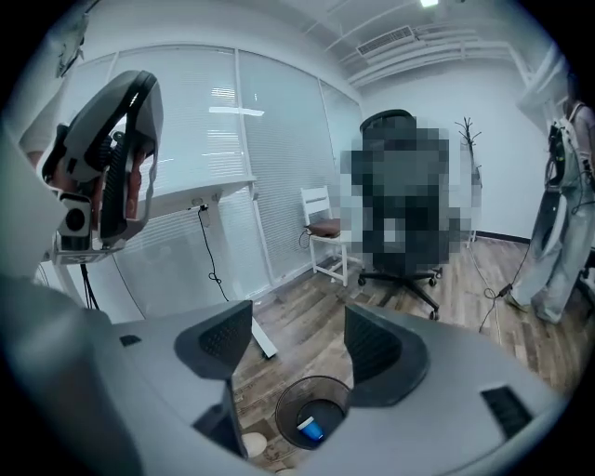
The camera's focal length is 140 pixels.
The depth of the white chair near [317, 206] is 4.4 ft.
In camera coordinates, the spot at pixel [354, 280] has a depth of 3.9 ft.
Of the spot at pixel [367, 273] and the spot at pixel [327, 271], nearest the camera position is the spot at pixel [367, 273].
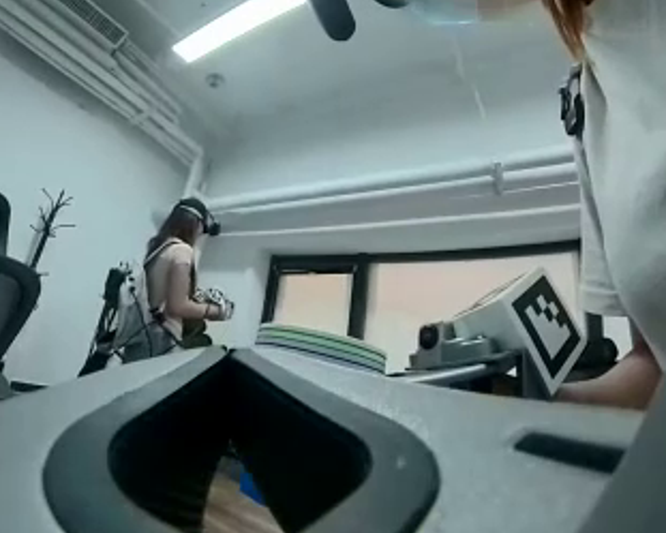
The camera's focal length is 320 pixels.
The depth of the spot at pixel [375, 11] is 6.8 ft.
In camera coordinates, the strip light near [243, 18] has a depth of 5.2 ft.
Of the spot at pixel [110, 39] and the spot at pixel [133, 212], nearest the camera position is the spot at pixel [110, 39].
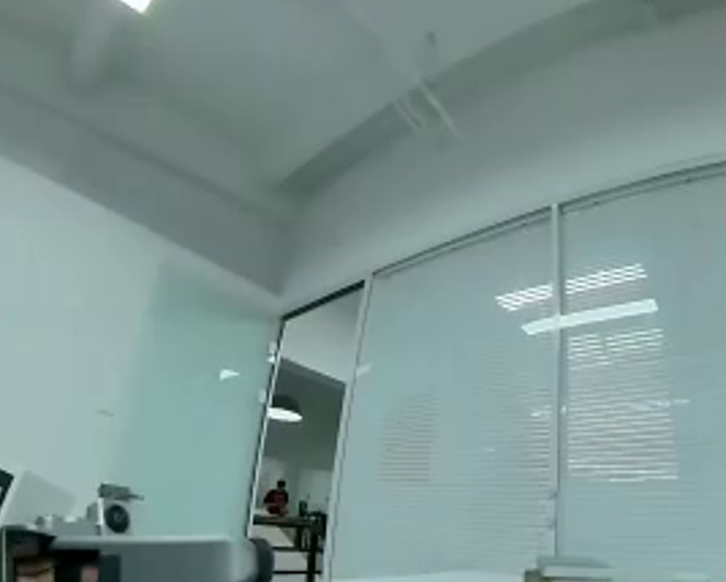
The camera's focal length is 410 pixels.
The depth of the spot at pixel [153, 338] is 8.3 ft.
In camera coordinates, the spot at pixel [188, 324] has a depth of 8.8 ft.
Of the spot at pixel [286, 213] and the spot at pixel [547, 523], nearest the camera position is the spot at pixel [547, 523].
